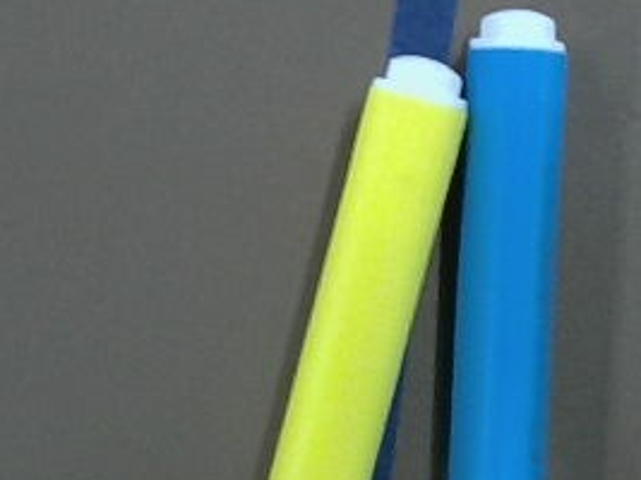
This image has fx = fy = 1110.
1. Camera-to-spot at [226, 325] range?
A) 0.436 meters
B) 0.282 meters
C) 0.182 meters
C)
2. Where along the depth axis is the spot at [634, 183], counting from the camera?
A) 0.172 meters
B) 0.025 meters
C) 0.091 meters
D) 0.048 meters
A)
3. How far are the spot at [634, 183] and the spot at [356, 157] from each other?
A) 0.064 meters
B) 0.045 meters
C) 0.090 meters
B)
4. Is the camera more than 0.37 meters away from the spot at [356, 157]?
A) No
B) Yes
A)
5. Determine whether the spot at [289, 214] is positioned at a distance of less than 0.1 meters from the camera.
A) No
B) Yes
A)
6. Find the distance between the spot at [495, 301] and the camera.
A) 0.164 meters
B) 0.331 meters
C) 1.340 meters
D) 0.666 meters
A)
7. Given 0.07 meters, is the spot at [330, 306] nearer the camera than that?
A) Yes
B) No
B)
